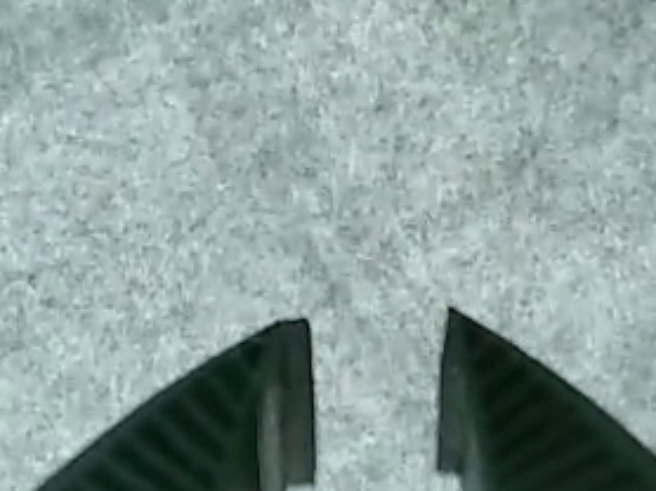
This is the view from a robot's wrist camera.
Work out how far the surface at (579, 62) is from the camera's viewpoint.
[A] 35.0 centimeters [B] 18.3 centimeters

[B] 18.3 centimeters

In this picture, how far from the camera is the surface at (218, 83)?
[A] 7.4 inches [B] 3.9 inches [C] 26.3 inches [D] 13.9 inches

[A] 7.4 inches

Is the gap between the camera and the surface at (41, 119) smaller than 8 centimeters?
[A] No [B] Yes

[A] No

